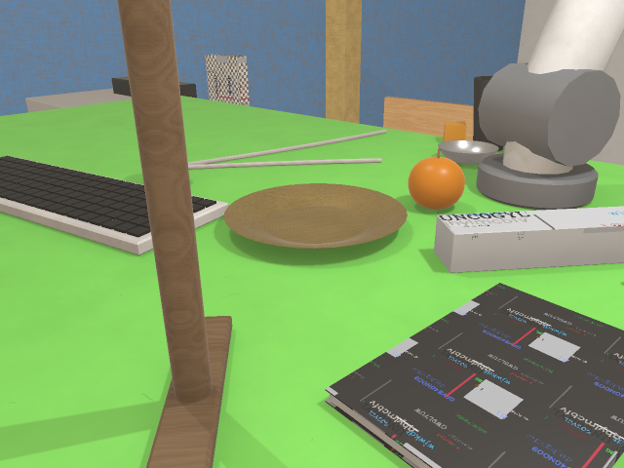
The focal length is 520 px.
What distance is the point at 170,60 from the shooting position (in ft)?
0.716

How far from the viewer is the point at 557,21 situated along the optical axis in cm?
56.7

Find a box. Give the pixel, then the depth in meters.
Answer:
[530, 239], 0.440 meters

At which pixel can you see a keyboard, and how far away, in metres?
(86, 204), 0.571 metres

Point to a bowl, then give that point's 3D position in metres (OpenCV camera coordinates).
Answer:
(467,148), at (0.244, -0.134, 0.809)

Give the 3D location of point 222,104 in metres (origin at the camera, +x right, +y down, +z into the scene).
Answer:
(-0.226, -0.327, 1.308)

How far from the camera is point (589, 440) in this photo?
25.8cm

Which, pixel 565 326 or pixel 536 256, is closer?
pixel 565 326

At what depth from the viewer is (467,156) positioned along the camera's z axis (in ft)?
2.428

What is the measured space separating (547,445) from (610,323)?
6.20 inches

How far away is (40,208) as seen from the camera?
567mm

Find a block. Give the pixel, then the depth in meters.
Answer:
(454, 131), 0.867 meters

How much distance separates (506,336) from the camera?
1.119 feet

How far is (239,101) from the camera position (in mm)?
2870

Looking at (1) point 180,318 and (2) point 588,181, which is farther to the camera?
(2) point 588,181

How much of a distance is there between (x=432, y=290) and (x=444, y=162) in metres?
0.197

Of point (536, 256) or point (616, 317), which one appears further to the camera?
point (536, 256)

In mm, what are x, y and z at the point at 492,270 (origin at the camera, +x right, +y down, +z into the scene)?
(157, 32, 449)

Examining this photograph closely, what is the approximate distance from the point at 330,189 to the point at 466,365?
13.29 inches

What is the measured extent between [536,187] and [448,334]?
0.304 m

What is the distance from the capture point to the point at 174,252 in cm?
24.7
